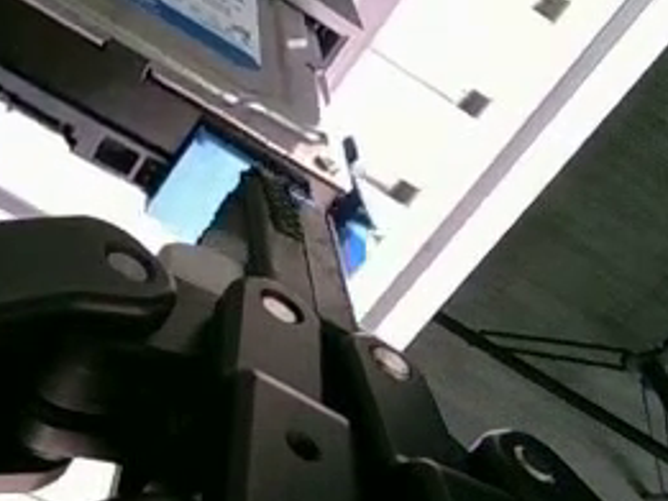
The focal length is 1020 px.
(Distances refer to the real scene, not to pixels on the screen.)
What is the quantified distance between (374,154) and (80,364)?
26.6 centimetres

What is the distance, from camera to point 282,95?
0.218 m

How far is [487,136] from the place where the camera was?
1.202 ft

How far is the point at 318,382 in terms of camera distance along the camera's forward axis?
11.2 cm

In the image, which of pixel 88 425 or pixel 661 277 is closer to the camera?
pixel 88 425

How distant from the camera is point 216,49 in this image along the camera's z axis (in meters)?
0.213

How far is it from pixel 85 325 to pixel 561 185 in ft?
3.992

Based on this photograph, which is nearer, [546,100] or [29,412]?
[29,412]

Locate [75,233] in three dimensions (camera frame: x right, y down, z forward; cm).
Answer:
(-2.9, -0.2, 11.2)

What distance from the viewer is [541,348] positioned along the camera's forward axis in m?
1.365

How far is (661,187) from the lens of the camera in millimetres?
1298

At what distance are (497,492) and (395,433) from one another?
0.043 ft

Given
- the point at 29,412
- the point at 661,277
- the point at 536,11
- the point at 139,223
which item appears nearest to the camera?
the point at 29,412

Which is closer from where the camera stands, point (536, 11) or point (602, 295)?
point (536, 11)

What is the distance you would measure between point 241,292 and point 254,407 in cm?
2.6

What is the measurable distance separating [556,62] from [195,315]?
26.2 cm

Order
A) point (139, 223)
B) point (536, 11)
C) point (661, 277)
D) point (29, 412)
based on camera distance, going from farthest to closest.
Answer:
point (661, 277)
point (139, 223)
point (536, 11)
point (29, 412)

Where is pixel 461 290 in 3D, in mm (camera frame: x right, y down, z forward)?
(161, 52, 1336)

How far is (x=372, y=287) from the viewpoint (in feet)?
1.281

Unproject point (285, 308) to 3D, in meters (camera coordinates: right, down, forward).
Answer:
(-0.006, 0.007, 0.123)

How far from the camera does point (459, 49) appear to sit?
0.350m

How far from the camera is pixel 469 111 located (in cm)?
36.1

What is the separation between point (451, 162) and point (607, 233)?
0.996m
